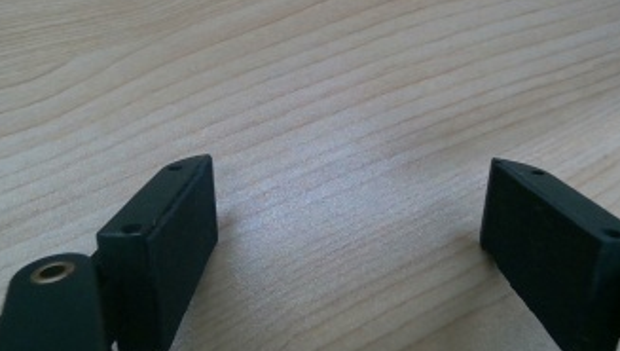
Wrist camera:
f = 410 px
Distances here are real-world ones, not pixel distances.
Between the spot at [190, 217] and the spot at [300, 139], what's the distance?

about 53 mm

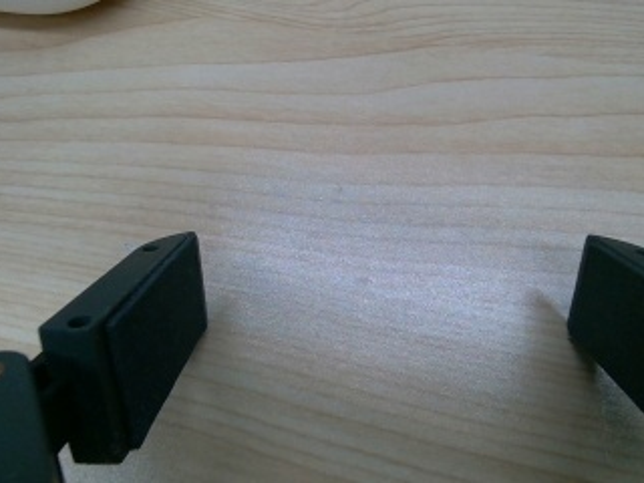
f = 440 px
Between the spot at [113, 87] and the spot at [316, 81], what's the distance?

about 62 mm

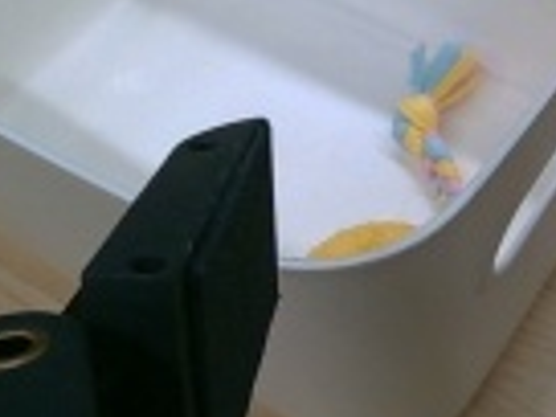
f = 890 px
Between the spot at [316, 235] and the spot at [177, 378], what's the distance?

about 267 mm

